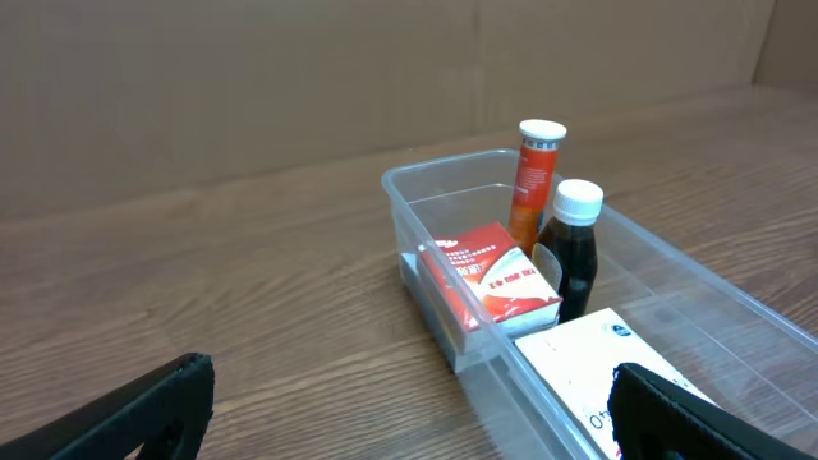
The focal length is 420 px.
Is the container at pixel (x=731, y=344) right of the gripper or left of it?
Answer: right
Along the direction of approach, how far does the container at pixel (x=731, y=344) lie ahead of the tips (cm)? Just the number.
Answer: 11.0
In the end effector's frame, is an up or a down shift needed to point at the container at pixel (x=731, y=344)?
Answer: down
